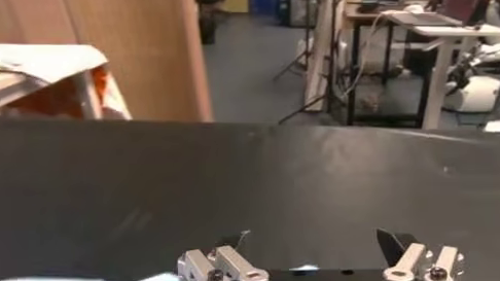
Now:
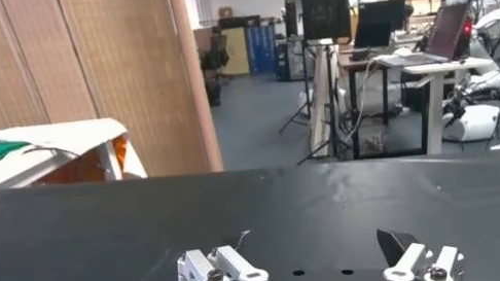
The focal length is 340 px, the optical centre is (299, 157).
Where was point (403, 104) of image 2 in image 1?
[405, 66]
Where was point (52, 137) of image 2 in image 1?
[21, 59]
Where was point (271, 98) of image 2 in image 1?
[268, 42]
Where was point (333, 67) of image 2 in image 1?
[338, 17]
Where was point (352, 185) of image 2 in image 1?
[349, 156]
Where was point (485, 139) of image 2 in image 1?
[482, 112]
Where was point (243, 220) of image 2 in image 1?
[224, 184]
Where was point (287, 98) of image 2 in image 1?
[285, 44]
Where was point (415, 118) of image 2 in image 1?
[415, 82]
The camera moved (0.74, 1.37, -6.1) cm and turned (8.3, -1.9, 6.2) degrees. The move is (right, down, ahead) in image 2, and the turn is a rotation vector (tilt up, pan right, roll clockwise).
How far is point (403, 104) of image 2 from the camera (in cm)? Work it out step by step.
In image 1: (405, 66)
Lens distortion: small
Without the rotation = (405, 66) rotated by (-8.3, 1.9, -6.2) degrees = (406, 105)
Parallax in x = 406 - 403 = 3 px, too small to triangulate
Depth ~ 382.9 cm
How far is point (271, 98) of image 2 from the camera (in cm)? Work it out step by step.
In image 1: (268, 42)
Lens distortion: small
Without the rotation = (268, 42) rotated by (-8.3, 1.9, -6.2) degrees = (271, 98)
Parallax in x = 271 - 271 = 0 px, too small to triangulate
Depth ~ 495.8 cm
